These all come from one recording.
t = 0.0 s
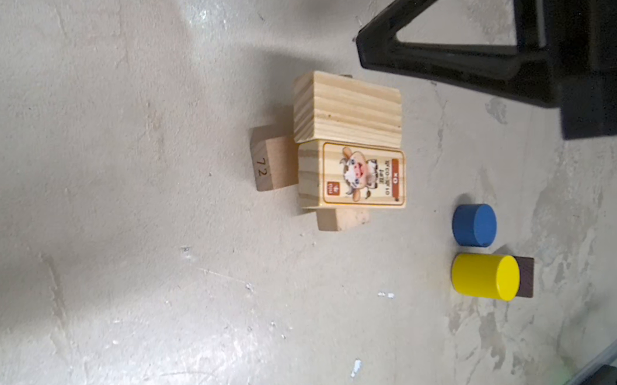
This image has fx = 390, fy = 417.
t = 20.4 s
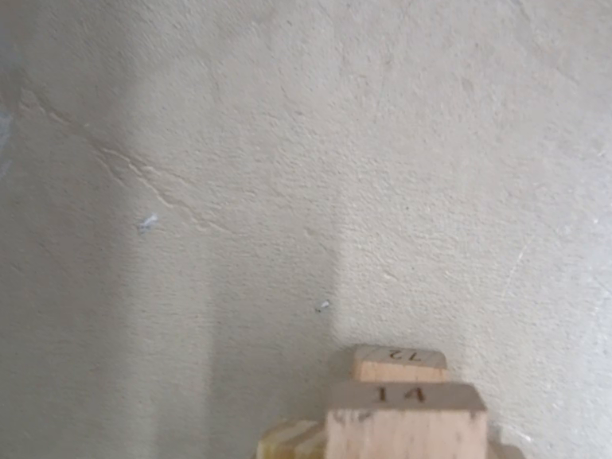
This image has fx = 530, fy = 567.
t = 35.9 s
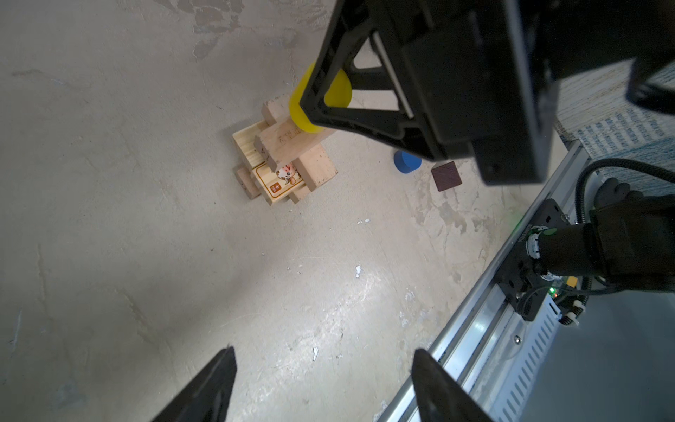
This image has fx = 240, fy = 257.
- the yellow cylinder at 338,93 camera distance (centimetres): 13.7
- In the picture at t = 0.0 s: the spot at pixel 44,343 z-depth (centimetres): 13.8
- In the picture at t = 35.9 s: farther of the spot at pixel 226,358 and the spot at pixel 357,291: spot at pixel 357,291
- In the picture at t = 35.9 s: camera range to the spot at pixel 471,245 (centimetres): 30.9
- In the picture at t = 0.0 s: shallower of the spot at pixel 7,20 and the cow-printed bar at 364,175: spot at pixel 7,20
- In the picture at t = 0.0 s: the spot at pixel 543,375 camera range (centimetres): 42.3
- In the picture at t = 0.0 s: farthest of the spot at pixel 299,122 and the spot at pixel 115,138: spot at pixel 299,122
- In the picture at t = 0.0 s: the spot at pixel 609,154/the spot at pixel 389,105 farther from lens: spot at pixel 609,154
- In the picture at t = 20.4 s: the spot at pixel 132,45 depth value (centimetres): 15.7
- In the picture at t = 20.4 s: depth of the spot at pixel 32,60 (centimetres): 16.3
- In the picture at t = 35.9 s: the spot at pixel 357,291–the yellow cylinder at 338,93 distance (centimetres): 17.6
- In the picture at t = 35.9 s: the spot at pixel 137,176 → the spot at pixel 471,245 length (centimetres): 37.1
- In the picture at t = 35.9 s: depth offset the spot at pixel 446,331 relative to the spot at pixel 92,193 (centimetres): 8.6
